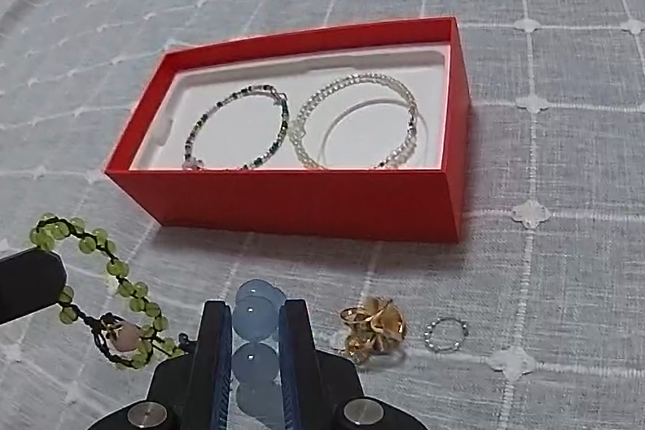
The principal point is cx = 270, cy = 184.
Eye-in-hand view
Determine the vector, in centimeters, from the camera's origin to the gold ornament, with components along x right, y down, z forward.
4.9, 5.8, 20.2
